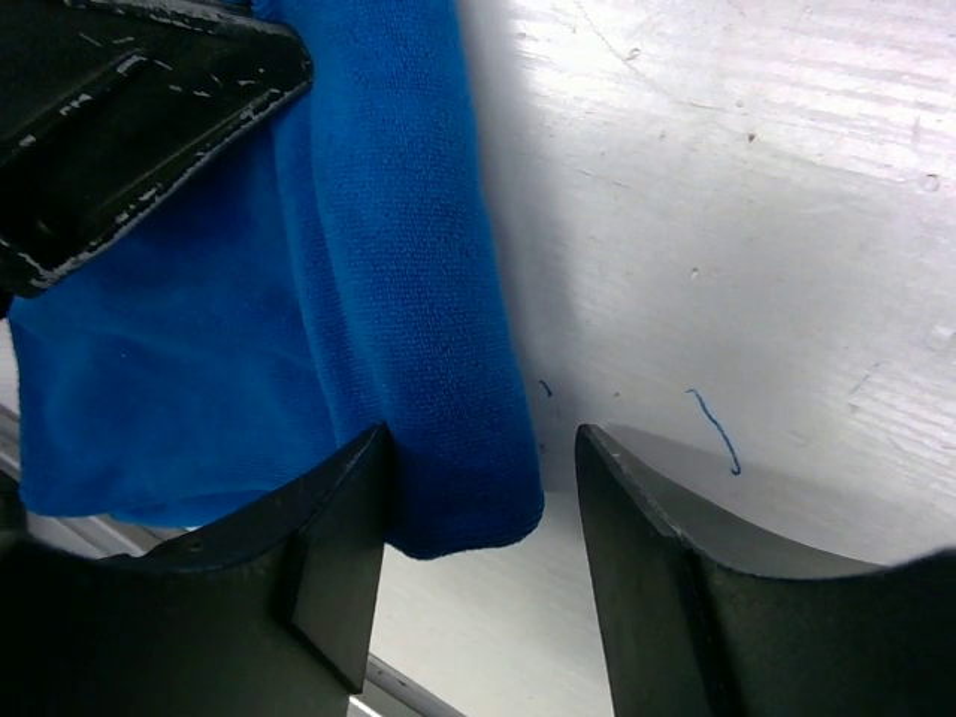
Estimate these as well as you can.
The along-axis distance from the fingertips to the blue towel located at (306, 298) works out to 28 millimeters.
The left/right displacement of the blue towel relative to the tool tip is 46 millimeters to the left.
